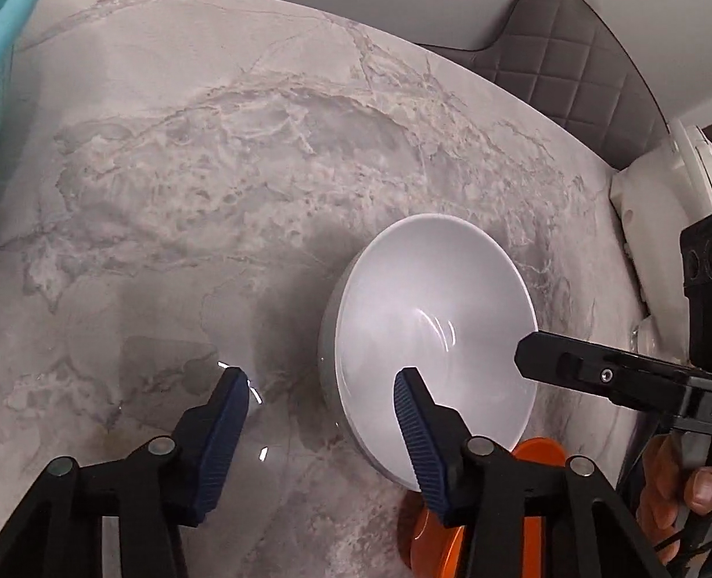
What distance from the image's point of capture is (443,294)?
0.17 meters

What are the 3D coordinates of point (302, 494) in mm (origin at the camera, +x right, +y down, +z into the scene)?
(-22, 91, 139)

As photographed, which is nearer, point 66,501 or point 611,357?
point 66,501

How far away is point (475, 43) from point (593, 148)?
359 mm

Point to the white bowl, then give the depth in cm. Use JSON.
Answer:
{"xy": [425, 331], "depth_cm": 17.4}

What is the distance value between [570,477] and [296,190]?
0.527 feet

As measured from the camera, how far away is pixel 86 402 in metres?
0.10

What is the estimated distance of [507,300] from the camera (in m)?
0.16

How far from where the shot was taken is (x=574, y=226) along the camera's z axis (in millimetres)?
314

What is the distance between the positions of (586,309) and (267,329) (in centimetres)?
29.9

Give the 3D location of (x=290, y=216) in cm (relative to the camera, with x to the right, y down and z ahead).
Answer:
(-3.1, -3.4, 16.5)

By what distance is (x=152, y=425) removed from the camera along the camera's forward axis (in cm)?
11.7

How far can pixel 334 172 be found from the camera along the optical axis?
18.3 cm

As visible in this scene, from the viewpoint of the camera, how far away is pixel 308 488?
0.463ft

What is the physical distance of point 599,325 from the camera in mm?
305

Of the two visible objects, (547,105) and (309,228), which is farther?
(547,105)

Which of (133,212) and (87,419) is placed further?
(133,212)

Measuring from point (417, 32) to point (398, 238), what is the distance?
73.9 cm
